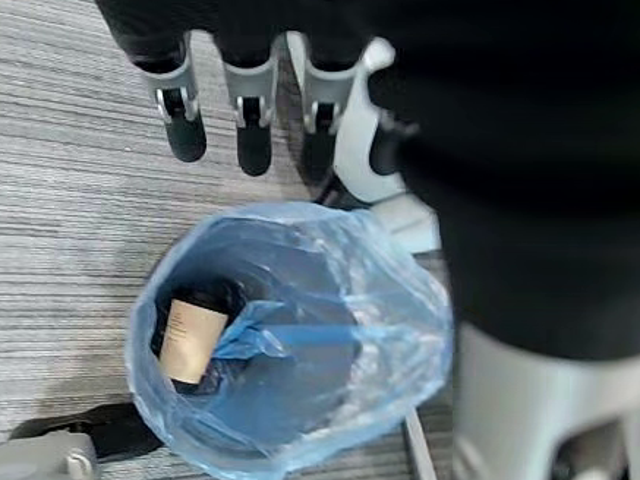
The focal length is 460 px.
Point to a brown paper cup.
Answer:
[191, 338]

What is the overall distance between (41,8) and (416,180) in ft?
2.22

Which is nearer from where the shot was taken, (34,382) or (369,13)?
(369,13)

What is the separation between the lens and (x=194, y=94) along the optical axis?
162 mm

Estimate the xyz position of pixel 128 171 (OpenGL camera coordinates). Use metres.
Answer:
(-0.242, 0.086, -0.581)

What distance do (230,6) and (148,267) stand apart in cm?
54.3

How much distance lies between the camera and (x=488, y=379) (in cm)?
7.2

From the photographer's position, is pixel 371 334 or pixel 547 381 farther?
pixel 371 334

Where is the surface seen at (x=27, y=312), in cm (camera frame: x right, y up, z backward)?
(-33.3, -8.2, -52.6)

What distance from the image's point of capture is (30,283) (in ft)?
1.74

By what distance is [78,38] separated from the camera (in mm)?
578

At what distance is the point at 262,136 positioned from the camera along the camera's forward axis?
0.19 metres

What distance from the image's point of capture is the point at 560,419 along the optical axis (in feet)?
0.22

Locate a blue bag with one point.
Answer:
[356, 286]

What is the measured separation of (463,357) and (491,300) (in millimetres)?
17

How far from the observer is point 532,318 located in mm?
61

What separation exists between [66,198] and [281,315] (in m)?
0.29

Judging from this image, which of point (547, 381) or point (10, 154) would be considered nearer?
point (547, 381)

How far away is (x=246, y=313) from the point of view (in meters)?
0.56
